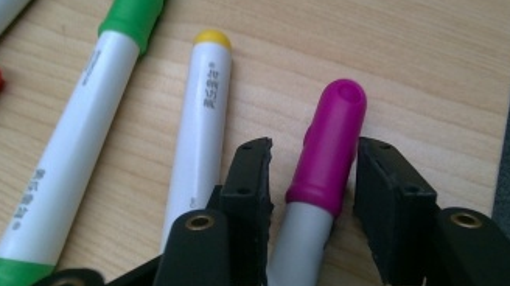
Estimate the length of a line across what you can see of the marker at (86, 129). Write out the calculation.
Physical span ≈ 1.5 cm
Opposite edges: (61, 118), (103, 137)
Apparent span = √((103 - 61)² + (137 - 118)²) = 46 px
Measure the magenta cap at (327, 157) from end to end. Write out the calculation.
Physical span ≈ 3.8 cm
Opposite edges: (312, 204), (352, 81)
Apparent span = √((352 - 312)² + (204 - 81)²) = 129 px
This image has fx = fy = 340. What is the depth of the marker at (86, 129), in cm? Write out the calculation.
Depth = focal length × physical span / apparent span = 340 × 1.5 / 46 = 11.1 cm
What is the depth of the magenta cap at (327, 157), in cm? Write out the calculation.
Depth = focal length × physical span / apparent span = 340 × 3.8 / 129 = 10.0 cm
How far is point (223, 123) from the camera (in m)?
0.12
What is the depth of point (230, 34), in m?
0.14
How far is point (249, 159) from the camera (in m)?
0.08
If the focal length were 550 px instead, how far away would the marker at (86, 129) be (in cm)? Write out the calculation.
Depth = focal length × physical span / apparent span = 550 × 1.5 / 46 = 17.9 cm
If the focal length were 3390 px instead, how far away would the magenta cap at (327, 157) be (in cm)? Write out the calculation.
Depth = focal length × physical span / apparent span = 3390 × 3.8 / 129 = 99.9 cm
